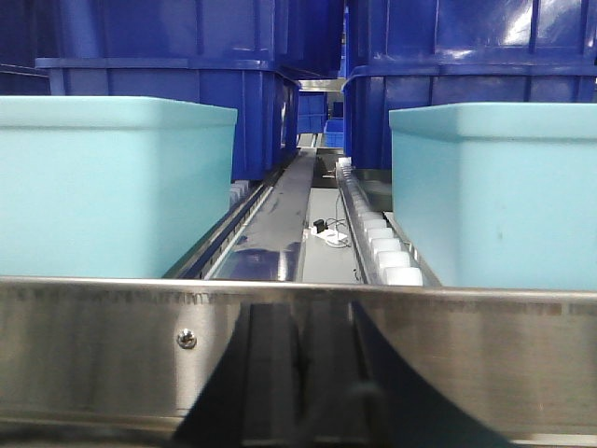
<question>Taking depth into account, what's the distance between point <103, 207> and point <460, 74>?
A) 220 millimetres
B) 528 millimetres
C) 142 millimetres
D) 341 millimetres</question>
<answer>B</answer>
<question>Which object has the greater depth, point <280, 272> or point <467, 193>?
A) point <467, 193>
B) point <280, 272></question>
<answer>B</answer>
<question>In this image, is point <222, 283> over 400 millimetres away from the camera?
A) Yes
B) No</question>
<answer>B</answer>
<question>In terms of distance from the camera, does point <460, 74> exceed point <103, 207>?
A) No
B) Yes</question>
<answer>B</answer>
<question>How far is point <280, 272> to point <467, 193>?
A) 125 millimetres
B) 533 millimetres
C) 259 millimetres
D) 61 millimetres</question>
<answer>A</answer>
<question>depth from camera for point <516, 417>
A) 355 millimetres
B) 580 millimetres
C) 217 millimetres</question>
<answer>C</answer>
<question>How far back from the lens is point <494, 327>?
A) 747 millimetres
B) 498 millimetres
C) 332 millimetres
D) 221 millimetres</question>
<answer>D</answer>
